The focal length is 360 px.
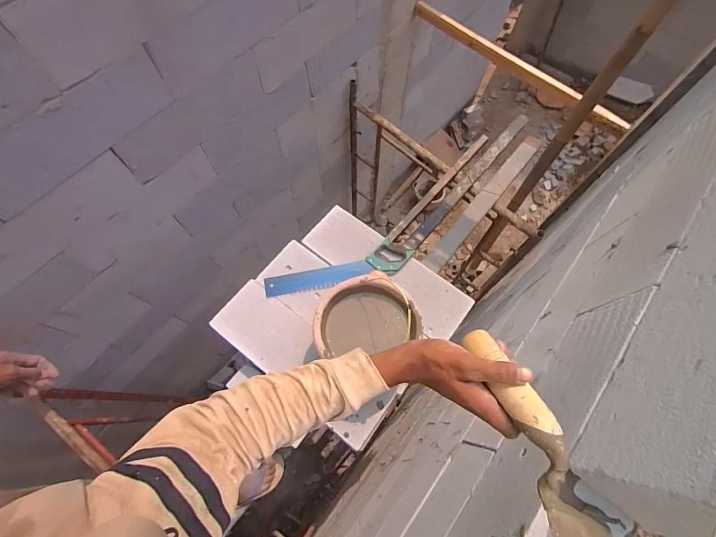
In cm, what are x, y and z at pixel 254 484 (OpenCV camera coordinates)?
(-35.8, 74.9, 123.4)

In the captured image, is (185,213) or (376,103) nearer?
(185,213)

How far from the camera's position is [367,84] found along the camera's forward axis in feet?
7.483

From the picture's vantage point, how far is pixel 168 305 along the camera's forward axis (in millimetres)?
1813

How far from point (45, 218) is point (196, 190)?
22.67 inches

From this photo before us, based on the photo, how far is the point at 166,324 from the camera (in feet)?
5.956

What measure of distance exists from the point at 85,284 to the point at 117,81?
791mm

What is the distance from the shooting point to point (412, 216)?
1.740 meters

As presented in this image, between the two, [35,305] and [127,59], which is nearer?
[127,59]

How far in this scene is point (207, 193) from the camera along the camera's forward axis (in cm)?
168.4

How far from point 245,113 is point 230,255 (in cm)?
80.7

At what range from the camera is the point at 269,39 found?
4.643ft

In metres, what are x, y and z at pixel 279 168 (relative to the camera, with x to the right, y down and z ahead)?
(-0.449, -0.574, 2.037)

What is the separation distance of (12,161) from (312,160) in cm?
146.2

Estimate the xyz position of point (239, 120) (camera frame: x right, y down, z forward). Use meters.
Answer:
(-0.512, -0.640, 1.542)

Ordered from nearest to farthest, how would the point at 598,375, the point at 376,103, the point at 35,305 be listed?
the point at 598,375
the point at 35,305
the point at 376,103

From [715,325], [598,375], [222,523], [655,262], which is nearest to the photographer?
[222,523]

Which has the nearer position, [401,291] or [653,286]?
[653,286]

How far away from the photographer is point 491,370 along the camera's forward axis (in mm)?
346

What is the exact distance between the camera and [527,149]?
1950mm

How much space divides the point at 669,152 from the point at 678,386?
0.829 metres

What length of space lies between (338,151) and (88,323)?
5.505 ft

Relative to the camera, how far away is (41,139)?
101.7 centimetres
